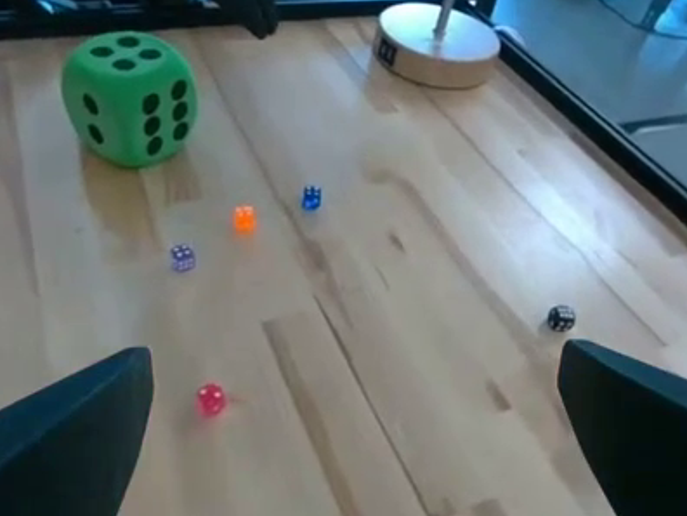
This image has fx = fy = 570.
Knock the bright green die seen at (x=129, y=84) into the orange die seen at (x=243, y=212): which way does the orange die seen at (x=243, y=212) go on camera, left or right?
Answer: right
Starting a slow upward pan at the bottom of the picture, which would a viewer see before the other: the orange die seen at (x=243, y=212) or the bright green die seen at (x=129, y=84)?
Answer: the orange die
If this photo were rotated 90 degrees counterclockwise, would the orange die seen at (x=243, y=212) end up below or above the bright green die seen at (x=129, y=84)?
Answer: above
